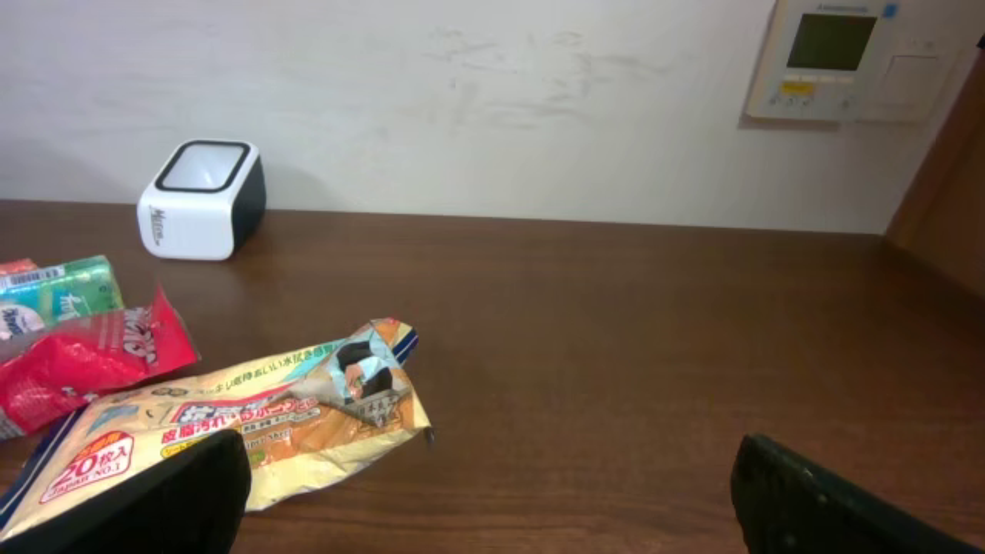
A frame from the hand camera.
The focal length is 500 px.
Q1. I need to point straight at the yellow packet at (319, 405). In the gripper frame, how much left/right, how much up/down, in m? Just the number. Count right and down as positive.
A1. -0.091, 0.102

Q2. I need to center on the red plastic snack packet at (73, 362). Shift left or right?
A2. left

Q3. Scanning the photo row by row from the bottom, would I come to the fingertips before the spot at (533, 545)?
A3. no

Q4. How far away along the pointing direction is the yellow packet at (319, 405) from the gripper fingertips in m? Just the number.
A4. 0.140

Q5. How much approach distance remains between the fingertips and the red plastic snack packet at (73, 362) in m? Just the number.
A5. 0.168

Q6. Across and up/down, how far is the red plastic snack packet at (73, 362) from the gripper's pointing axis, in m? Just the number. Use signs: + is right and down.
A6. -0.243, 0.095

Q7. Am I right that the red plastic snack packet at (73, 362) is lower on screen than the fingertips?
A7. no

